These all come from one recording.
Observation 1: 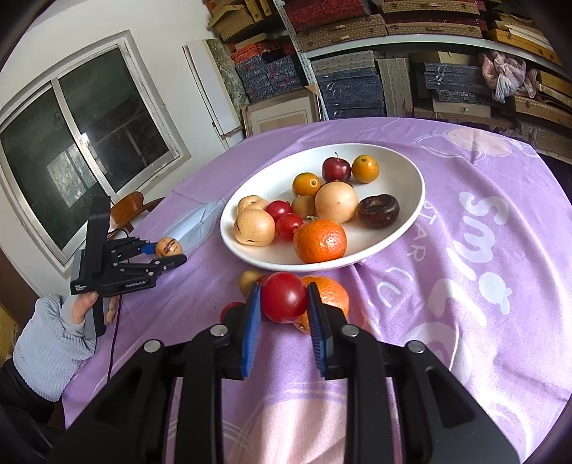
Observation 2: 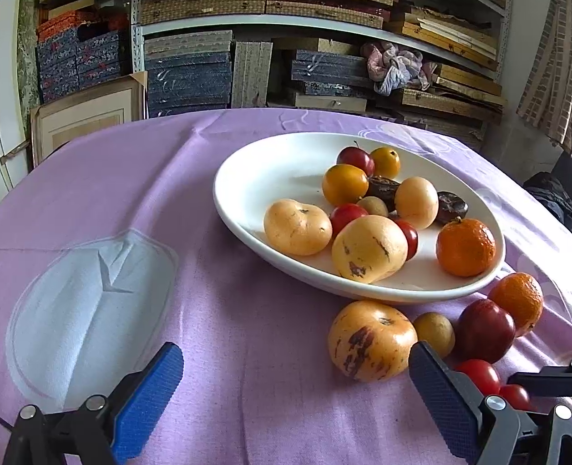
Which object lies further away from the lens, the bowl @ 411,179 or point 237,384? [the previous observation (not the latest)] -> the bowl @ 411,179
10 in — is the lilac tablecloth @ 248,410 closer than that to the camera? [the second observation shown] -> yes
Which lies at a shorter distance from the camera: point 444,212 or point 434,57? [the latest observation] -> point 444,212
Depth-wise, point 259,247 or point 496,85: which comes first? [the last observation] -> point 259,247
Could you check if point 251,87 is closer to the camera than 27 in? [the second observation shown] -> no
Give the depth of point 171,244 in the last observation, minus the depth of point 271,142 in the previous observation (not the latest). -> -15.7 in
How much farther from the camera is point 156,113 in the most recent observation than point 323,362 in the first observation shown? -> 41.9 in
